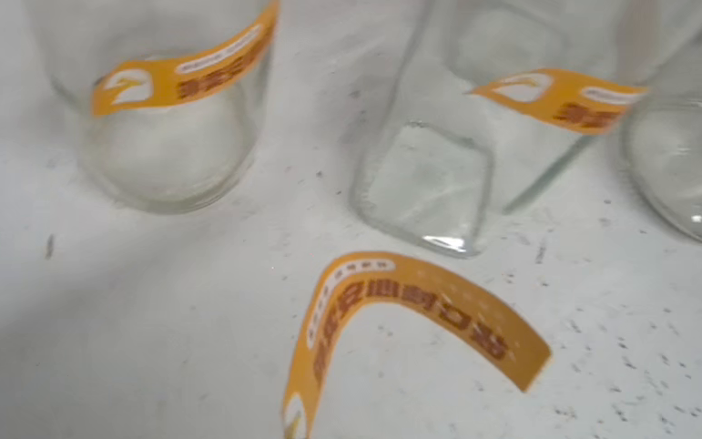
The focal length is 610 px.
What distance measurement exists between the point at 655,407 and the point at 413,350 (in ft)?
0.286

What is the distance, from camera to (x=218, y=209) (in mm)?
238

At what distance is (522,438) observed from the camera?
0.230 metres

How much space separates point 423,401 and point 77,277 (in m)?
0.129

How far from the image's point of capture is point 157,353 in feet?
0.705

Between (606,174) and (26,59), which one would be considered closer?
(26,59)

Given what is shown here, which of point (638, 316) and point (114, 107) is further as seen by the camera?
point (638, 316)

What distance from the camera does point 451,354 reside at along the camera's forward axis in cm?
23.5

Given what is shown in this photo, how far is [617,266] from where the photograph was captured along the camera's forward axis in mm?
262

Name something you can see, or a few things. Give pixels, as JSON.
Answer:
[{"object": "curled orange label", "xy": [406, 285]}]

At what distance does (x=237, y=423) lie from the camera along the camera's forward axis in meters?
0.212

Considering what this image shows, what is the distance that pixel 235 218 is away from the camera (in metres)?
0.238

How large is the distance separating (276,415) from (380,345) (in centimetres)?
4.3

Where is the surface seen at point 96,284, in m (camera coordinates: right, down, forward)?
(-0.093, 0.022, 0.218)

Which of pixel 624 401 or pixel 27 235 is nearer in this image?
pixel 27 235

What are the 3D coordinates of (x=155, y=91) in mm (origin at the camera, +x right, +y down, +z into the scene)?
(-52, -32, 154)

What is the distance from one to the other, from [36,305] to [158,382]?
51 mm

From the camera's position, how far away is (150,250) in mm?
227
